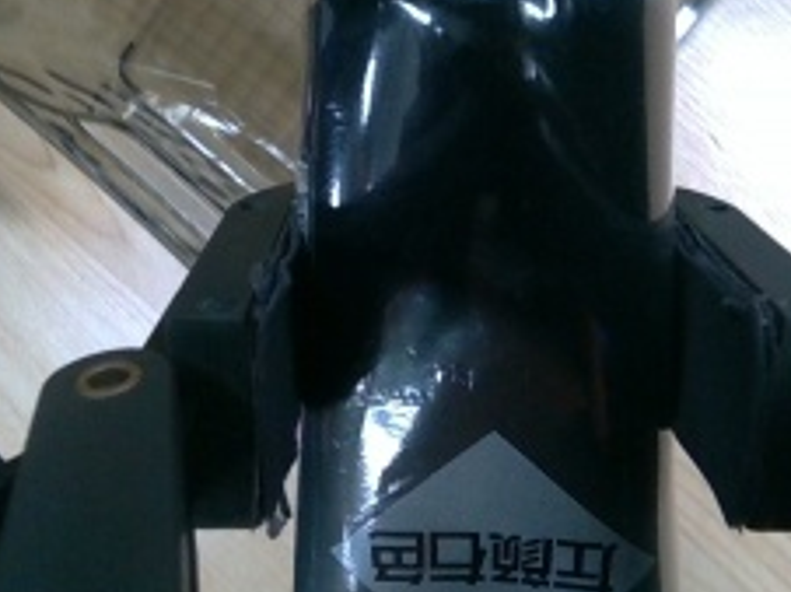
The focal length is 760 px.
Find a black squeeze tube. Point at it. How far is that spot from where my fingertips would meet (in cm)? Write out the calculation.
Where the fingertips would meet: at (472, 243), depth ≈ 11.2 cm
Black squeeze tube: at (488, 183), depth ≈ 7.5 cm
Forward = object depth − fingertip depth = 7.5 − 11.2 = -3.7 cm
Right of the fingertips ≈ -0.1 cm
Down from the fingertips ≈ -0.8 cm
Straight-line distance = √(forward² + right² + down²) = √((-3.7)² + (-0.1)² + (-0.8)²) = 3.8 cm
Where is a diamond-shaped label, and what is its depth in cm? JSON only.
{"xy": [488, 548], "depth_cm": 7.6}
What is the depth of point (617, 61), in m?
0.074
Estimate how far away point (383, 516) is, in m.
0.077
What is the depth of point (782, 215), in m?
0.218
